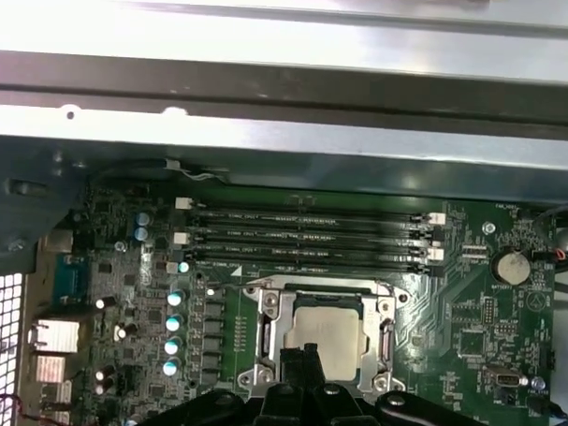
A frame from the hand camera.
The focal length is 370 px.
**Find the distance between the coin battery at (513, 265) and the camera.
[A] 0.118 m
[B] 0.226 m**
[B]

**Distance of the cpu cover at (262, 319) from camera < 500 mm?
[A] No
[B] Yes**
[B]

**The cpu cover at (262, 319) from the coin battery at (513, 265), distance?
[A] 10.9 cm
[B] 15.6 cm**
[B]

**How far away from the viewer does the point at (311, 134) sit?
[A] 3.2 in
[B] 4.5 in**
[A]

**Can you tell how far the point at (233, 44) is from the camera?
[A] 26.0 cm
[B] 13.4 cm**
[A]

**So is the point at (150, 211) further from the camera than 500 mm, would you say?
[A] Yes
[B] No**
[B]

